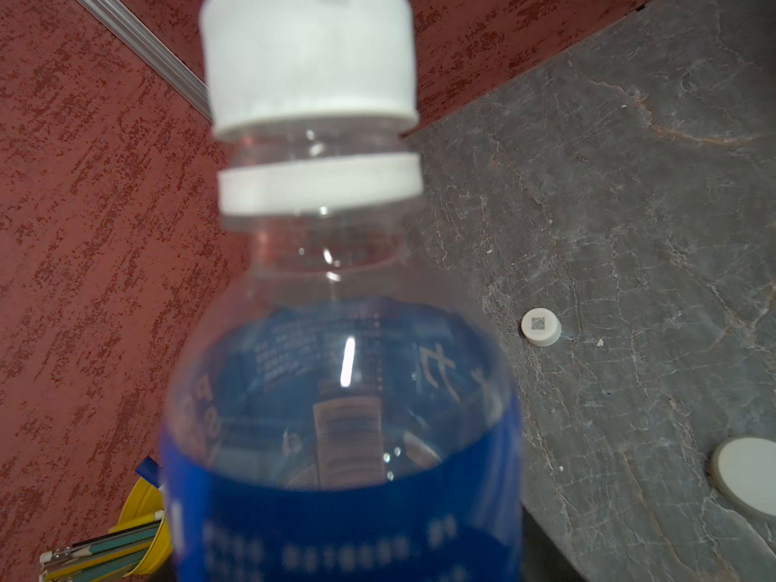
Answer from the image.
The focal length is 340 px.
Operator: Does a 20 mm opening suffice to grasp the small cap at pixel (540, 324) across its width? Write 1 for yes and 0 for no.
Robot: 0
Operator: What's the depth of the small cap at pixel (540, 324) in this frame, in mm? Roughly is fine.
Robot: Judging by eye, the small cap at pixel (540, 324) is 302 mm from the camera.
